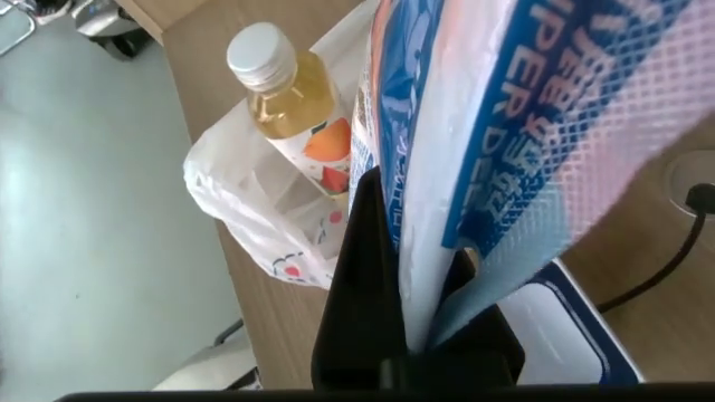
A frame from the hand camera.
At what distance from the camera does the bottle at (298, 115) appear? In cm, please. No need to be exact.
25 centimetres
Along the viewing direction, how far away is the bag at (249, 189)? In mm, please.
288 millimetres
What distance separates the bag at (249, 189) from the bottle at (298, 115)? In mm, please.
77 millimetres
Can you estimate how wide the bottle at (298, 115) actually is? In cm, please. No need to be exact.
6 centimetres
